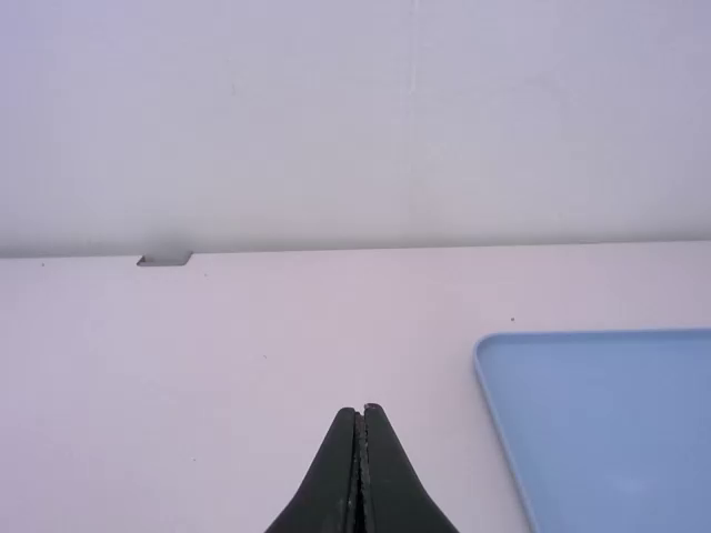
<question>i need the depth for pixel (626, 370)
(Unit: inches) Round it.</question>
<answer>15 inches</answer>
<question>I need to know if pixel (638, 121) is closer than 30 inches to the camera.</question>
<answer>yes</answer>
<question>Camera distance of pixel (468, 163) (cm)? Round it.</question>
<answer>55 centimetres</answer>
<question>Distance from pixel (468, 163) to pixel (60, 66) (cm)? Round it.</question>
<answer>49 centimetres</answer>
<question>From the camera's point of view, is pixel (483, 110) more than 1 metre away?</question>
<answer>no</answer>
